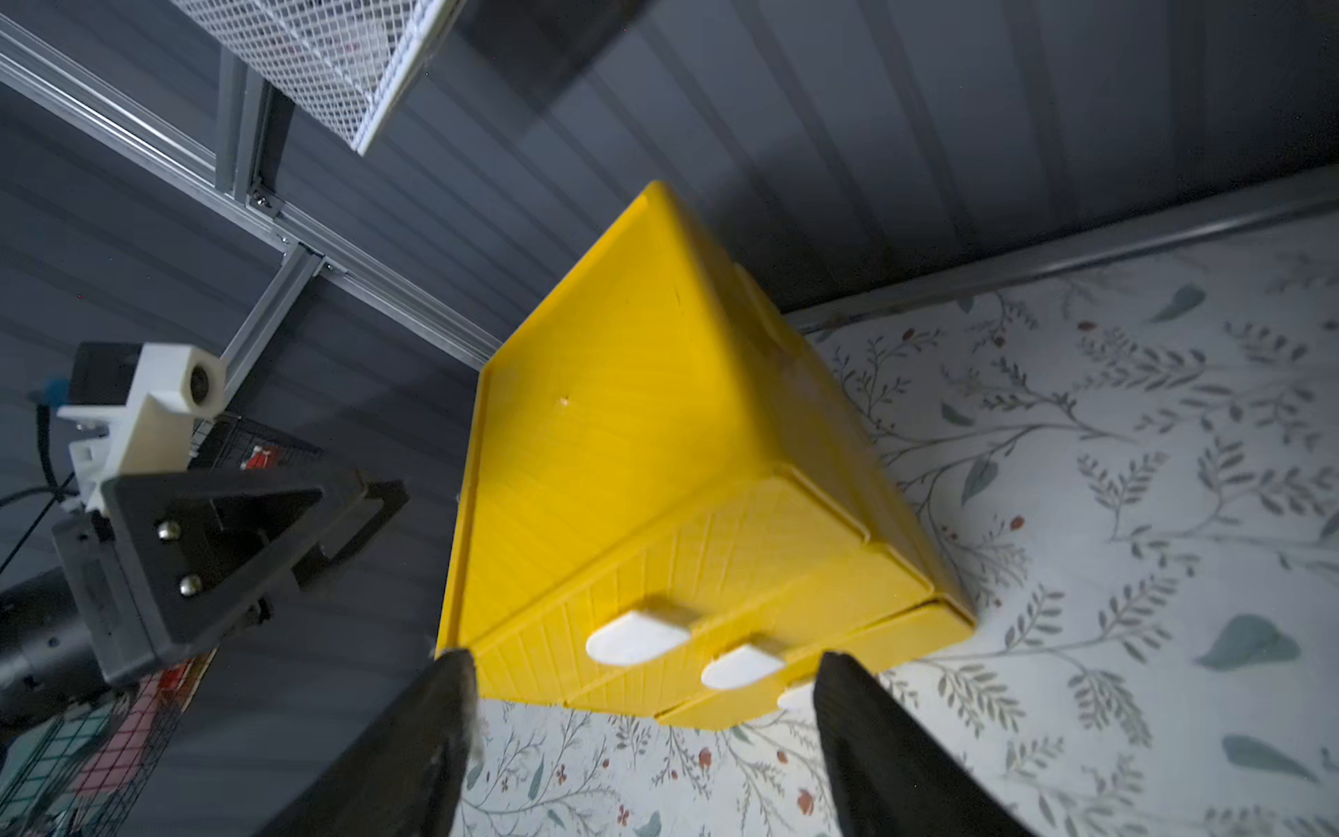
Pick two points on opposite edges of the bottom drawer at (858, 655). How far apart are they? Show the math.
True size ~ 18.4 cm
Endpoints: (675, 726), (962, 615)
Size in the image = sqrt((962 - 675)**2 + (726 - 615)**2) = 308 px
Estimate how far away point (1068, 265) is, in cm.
31.9
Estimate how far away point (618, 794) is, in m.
0.378
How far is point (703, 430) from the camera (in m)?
0.166
